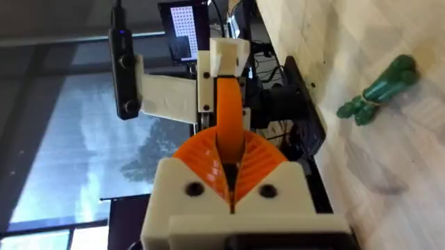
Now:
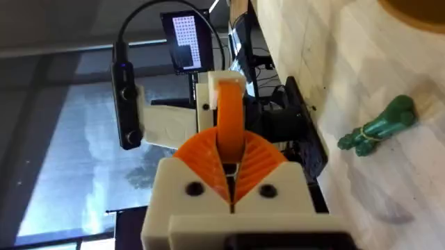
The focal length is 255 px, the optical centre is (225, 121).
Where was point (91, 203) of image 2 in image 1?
[85, 192]
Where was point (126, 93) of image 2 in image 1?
[124, 60]
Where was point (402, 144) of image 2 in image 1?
[401, 107]
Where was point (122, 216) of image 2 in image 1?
[117, 204]
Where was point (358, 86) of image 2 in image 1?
[358, 55]
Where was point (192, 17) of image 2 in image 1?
[190, 8]
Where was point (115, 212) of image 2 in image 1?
[110, 200]
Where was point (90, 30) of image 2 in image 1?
[87, 20]
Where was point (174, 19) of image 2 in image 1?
[172, 9]
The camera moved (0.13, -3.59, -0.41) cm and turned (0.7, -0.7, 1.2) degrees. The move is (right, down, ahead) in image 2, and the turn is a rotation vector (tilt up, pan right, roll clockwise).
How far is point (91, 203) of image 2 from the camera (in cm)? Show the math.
Same point in image 1: (85, 192)
Lens distortion: small
With the camera's turn undone = (85, 192) rotated by (-0.7, 0.7, -1.2) degrees = (90, 198)
Shift in y = 198 - 203 = -5 px, too small to triangulate
Depth by eye: about 221.6 cm
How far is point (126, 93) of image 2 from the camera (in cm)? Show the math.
Same point in image 1: (124, 60)
Lens distortion: small
With the camera's turn undone = (124, 60) rotated by (-0.7, 0.7, -1.2) degrees = (127, 66)
Shift in y = 66 - 93 = -27 px
Pixels from centre = 66 - 121 = -55 px
Depth = (focal length * move down - pixels from centre * move ahead) / shift = (255 * (-3.59) - (-55) * (-0.41)) / (-27) = (-915.45 - 22.55) / (-27) = -938 / (-27) = 34.7 cm
